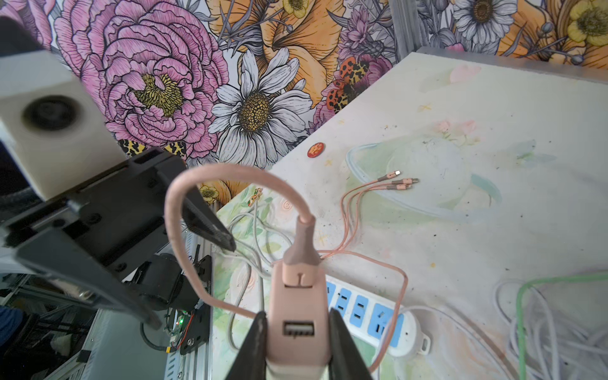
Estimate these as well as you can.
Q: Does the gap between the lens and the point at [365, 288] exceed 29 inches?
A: No
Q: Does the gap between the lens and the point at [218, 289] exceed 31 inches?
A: No
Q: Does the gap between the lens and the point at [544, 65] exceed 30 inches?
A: No
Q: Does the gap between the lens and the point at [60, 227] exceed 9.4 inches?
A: No
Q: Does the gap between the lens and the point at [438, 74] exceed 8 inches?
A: Yes
